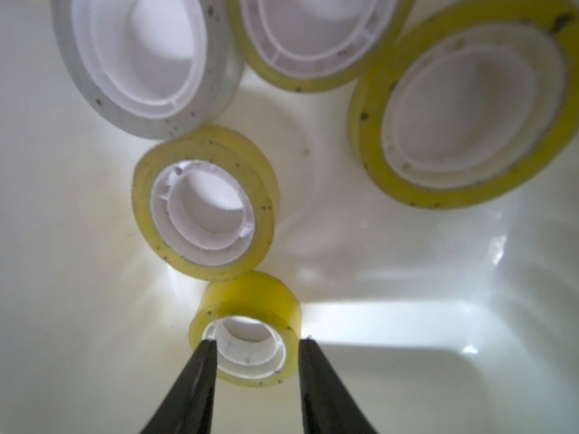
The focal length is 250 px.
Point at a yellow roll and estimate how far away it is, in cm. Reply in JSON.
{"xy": [255, 298], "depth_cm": 8.7}
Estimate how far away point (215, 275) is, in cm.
8.9
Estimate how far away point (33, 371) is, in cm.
6.8
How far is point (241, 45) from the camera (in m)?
0.061
